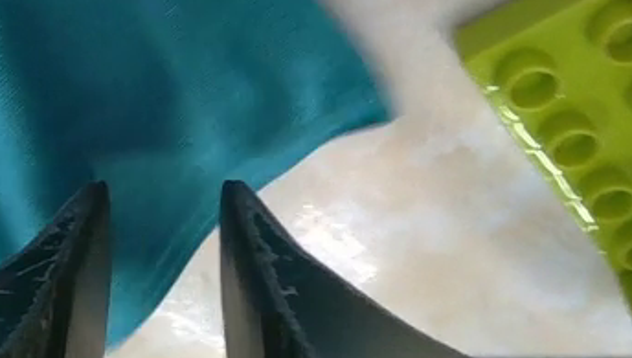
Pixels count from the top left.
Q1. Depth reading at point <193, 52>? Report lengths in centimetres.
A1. 14.3

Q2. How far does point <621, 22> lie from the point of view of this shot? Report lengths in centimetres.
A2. 12.9

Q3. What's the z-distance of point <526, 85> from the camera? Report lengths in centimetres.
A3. 14.0

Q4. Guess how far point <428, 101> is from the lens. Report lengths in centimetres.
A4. 15.6

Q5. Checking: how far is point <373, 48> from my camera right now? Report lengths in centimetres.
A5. 14.7

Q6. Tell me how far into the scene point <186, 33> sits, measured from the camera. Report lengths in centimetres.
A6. 14.0

